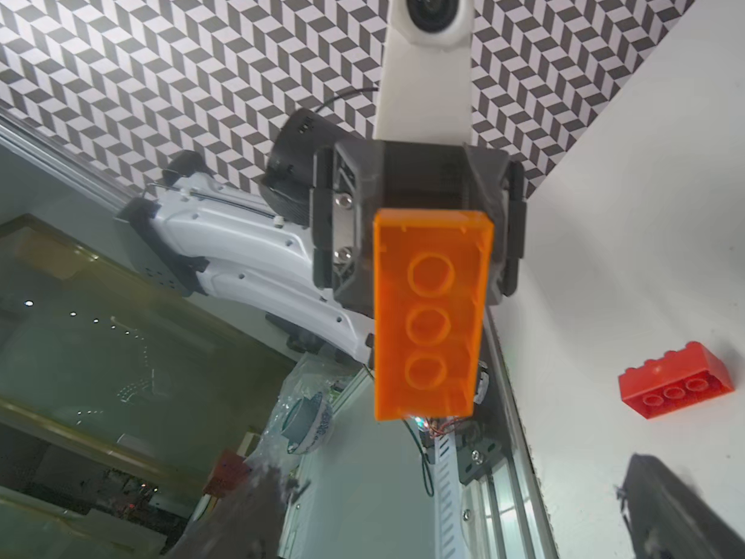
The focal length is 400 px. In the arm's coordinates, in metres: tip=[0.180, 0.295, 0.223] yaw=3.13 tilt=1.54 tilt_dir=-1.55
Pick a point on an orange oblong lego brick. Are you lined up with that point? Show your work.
Orange oblong lego brick: at (426, 317)
Spot straight below the gripper: below the image
Error right in the image ≈ 0.009 m
Error up in the image ≈ 0.035 m
Image right, in the arm's axes = (cos(yaw), sin(yaw)) = (cos(3.13), sin(3.13)) = (-1.000, 0.012)
Image up, in the arm's axes = (-sin(yaw), cos(yaw)) = (-0.012, -1.000)
Move = error right × image right + error up × image up = 0.009 × (-1.000, 0.012) + 0.035 × (-0.012, -1.000) = (-0.009, -0.035) m
Target = tip + move = (0.180, 0.295) + (-0.009, -0.035) = (0.171, 0.260) m
Distance to move = √((-0.009)² + (-0.035)²) = 0.036 m
Lined up (within 0.02 m)? 0.036 ≥ 0.02, so no
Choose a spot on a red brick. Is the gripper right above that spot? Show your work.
Red brick: at (675, 388)
Spot straight below the gripper: below the image
Error right in the image ≈ 0.014 m
Error up in the image ≈ 0.131 m
Image right, in the arm's axes = (cos(yaw), sin(yaw)) = (cos(3.13), sin(3.13)) = (-1.000, 0.012)
Image up, in the arm's axes = (-sin(yaw), cos(yaw)) = (-0.012, -1.000)
Move = error right × image right + error up × image up = 0.014 × (-1.000, 0.012) + 0.131 × (-0.012, -1.000) = (-0.016, -0.131) m
Target = tip + move = (0.180, 0.295) + (-0.016, -0.131) = (0.164, 0.164) m
Distance to move = √((-0.016)² + (-0.131)²) = 0.132 m
Lined up (within 0.02 m)? 0.132 ≥ 0.02, so no
